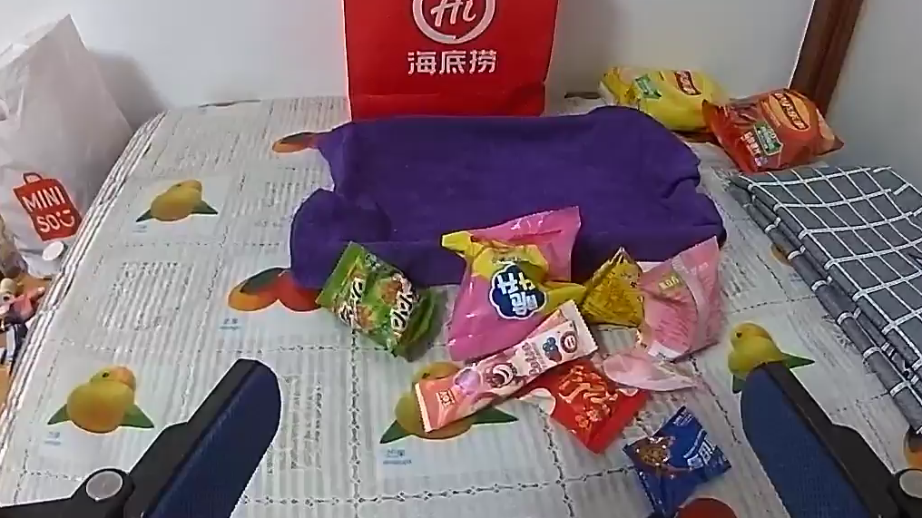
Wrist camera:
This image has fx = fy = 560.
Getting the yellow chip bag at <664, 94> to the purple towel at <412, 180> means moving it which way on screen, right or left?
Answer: left
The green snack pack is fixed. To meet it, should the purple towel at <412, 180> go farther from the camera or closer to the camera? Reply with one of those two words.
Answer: closer
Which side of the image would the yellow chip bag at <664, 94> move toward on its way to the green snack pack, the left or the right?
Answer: left
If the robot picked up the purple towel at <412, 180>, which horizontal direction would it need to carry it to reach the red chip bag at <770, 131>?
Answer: right
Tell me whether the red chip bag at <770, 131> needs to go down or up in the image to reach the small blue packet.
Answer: down
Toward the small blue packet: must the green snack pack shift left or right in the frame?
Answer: right
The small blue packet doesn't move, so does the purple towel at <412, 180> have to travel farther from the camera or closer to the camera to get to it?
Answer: closer
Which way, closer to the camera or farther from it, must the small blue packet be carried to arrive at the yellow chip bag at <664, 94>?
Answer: farther
